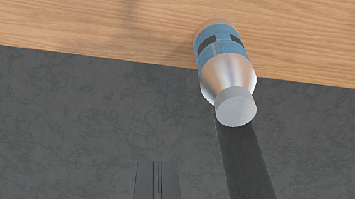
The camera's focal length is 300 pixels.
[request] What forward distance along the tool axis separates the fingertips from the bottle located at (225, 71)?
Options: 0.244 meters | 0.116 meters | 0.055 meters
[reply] 0.116 meters
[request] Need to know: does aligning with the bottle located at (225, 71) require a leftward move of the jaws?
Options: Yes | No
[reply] No
